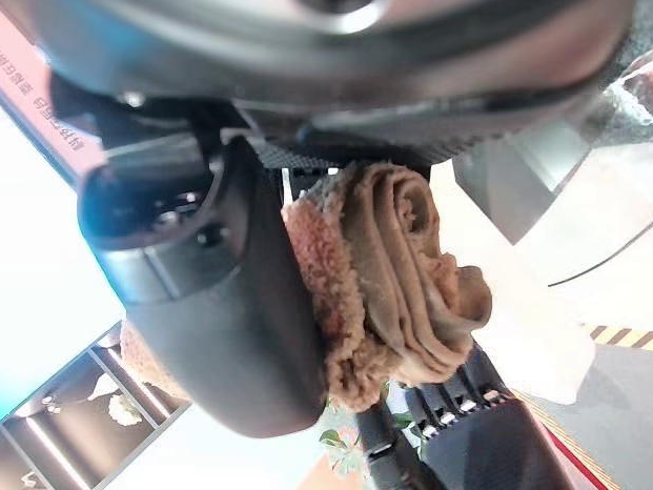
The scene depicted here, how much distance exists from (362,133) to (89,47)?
0.146ft

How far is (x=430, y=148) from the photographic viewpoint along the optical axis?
0.08m

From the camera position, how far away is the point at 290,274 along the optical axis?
0.08 meters

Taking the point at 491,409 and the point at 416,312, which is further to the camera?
the point at 491,409

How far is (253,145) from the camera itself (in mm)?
74

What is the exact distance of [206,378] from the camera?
0.230 ft

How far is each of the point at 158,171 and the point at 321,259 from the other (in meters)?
0.04

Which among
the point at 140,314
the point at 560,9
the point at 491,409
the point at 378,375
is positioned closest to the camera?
the point at 560,9

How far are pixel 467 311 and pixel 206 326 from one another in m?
0.07

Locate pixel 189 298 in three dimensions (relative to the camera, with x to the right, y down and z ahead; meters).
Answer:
(-0.026, 0.010, 0.061)

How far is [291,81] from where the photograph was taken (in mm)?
51

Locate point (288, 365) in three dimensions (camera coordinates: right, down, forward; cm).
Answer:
(-0.9, 2.9, 7.5)

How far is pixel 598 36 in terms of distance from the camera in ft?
0.14

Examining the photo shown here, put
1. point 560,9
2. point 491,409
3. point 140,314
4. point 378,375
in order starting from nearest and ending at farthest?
point 560,9, point 140,314, point 378,375, point 491,409

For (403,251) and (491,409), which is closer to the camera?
(403,251)

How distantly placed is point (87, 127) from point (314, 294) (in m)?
0.06

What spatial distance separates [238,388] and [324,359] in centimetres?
2.5

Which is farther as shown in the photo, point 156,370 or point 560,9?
point 156,370

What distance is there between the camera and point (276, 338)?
2.80 inches

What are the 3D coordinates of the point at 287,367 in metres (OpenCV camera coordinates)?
(-0.009, 0.029, 0.075)

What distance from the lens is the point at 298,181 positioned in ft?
0.35

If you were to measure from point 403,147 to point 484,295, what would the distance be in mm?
51

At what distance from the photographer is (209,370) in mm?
69
